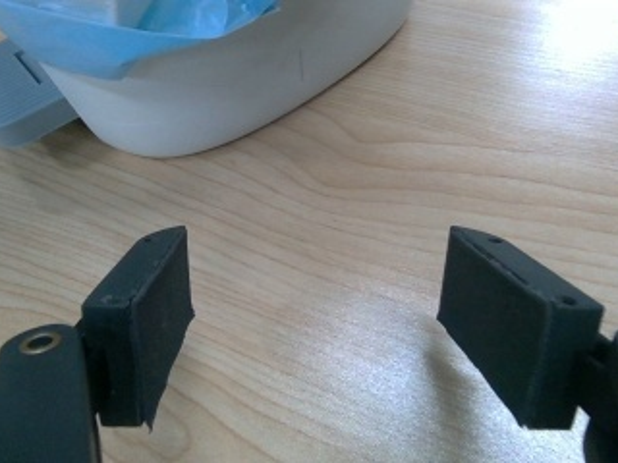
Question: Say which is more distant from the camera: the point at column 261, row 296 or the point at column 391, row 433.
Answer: It's the point at column 261, row 296.

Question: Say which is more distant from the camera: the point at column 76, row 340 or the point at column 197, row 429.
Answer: It's the point at column 197, row 429.

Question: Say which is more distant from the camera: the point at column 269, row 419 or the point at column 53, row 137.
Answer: It's the point at column 53, row 137.

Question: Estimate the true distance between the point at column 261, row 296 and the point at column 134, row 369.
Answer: Close to 3 in.

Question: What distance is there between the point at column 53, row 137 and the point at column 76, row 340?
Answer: Approximately 6 in.

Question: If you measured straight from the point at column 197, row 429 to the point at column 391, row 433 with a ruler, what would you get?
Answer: About 2 in.

